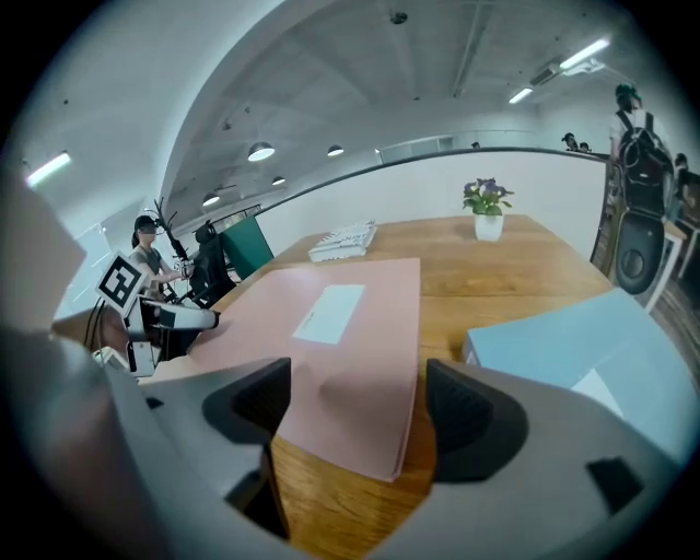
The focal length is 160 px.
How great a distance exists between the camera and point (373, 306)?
166mm

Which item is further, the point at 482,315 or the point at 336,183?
the point at 336,183

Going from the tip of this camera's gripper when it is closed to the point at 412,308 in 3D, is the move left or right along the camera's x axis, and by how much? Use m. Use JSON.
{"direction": "right", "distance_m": 0.061}

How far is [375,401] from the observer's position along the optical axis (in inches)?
3.49

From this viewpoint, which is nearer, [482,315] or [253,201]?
[482,315]

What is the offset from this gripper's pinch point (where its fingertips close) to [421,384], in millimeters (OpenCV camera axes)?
(72, 54, 37)

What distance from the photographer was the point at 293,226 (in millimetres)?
859

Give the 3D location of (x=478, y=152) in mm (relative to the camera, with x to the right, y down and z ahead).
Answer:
(408, -421, 394)

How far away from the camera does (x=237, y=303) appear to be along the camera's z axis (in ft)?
0.849

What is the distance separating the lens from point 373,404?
0.287 feet

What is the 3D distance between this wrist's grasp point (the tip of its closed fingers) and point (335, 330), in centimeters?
4.7

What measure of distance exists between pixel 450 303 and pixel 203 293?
1.533 meters

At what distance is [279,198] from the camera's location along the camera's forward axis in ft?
20.125

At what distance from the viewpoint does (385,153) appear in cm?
488.0

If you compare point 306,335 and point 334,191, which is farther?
point 334,191

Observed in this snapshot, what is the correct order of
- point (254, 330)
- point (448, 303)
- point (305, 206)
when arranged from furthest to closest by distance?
point (305, 206)
point (448, 303)
point (254, 330)

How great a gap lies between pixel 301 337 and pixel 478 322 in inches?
8.38

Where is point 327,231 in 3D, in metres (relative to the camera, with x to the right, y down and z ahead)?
(-0.145, -0.236, 0.799)

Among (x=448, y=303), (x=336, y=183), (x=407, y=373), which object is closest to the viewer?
(x=407, y=373)

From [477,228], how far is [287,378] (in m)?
0.453

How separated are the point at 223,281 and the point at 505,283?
168.2 cm

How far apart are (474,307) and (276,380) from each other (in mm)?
243

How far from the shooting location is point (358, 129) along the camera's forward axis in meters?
4.266

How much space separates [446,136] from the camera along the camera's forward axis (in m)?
3.867

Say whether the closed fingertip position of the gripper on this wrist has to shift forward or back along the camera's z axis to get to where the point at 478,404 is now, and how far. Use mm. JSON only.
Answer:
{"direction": "back", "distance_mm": 67}

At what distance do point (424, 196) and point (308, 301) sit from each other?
576 mm

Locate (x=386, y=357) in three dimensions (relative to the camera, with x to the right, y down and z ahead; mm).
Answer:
(22, 59, 115)
